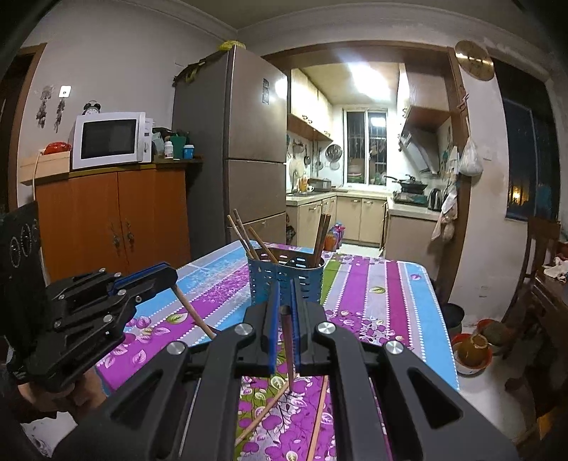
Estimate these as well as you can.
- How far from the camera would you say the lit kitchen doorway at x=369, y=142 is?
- 327.4 centimeters
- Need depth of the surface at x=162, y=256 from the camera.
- 100.5 centimeters
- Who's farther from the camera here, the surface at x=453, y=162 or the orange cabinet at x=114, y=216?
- The surface at x=453, y=162
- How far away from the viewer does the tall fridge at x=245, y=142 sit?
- 107.9 centimeters
